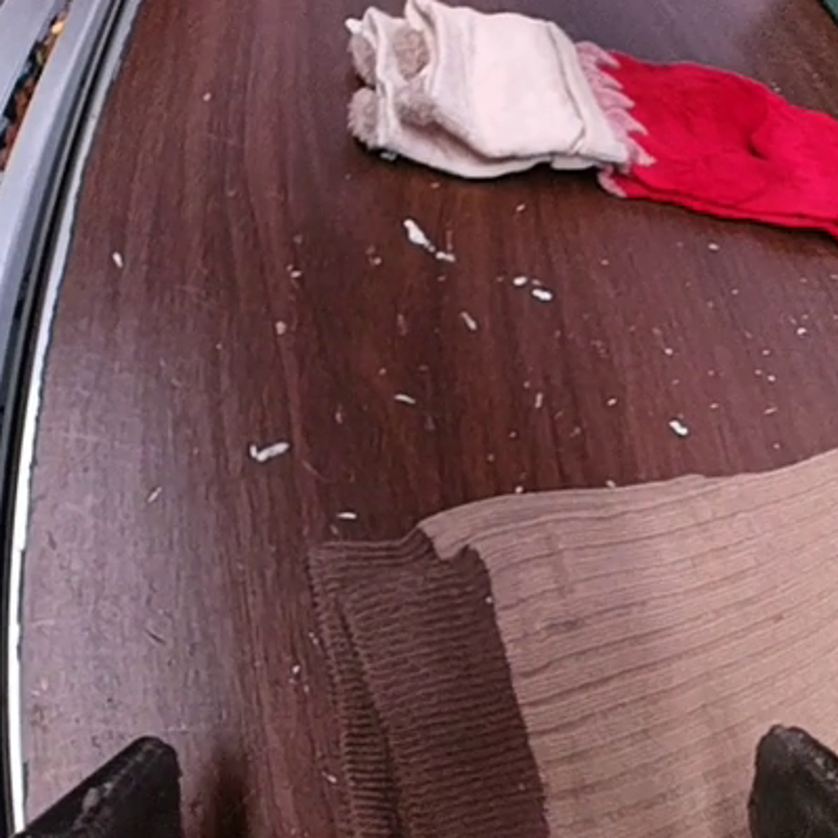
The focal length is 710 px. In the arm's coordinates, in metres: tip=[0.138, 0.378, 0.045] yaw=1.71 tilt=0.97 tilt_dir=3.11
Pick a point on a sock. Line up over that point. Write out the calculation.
Sock: at (563, 668)
Spot straight below the gripper: (432, 787)
Offset right in the picture ≈ 0.028 m
Offset up in the picture ≈ 0.023 m
Picture right, in the arm's axes = (cos(yaw), sin(yaw)) = (cos(1.71), sin(1.71)) = (-0.139, 0.990)
Picture up, in the arm's axes = (-sin(yaw), cos(yaw)) = (-0.990, -0.139)
Move = offset right × picture right + offset up × picture up = 0.028 × (-0.139, 0.990) + 0.023 × (-0.990, -0.139) = (-0.027, 0.025) m
Target = tip + move = (0.138, 0.378) + (-0.027, 0.025) = (0.111, 0.403) m
Length of the move = √((-0.027)² + 0.025²) = 0.037 m
Already lined up (within 0.02 m)? 0.037 ≥ 0.02, so no
